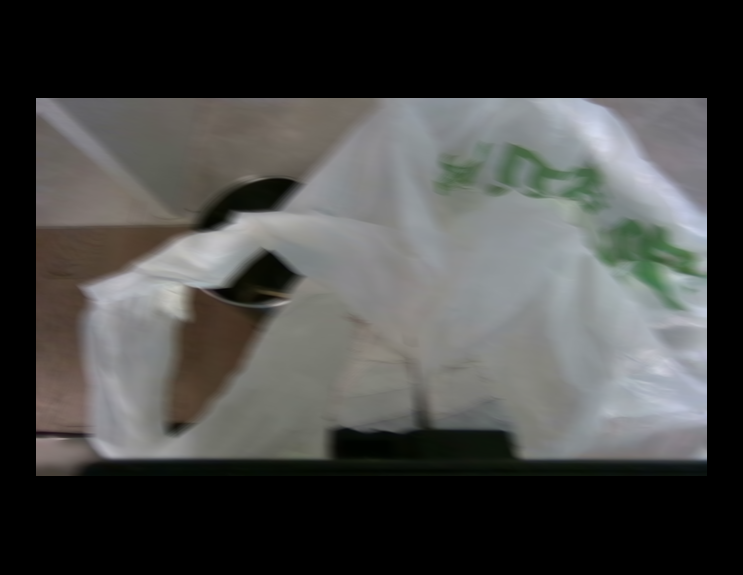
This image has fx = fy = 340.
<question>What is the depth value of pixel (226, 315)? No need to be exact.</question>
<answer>approximately 72 centimeters</answer>
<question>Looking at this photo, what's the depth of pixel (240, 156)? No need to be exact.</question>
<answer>approximately 88 centimeters</answer>
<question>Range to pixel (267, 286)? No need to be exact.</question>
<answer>approximately 69 centimeters</answer>
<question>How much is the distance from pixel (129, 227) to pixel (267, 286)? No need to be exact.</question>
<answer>approximately 42 centimeters</answer>
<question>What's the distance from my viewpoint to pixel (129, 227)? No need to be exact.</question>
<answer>approximately 81 centimeters</answer>
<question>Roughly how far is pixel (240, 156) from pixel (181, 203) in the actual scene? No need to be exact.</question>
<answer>approximately 19 centimeters</answer>
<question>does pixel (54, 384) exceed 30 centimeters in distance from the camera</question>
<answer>yes</answer>
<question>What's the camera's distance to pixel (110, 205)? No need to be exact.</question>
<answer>approximately 83 centimeters</answer>
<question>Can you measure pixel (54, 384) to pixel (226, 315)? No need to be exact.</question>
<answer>approximately 36 centimeters</answer>
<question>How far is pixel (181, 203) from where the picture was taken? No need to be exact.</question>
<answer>approximately 82 centimeters</answer>
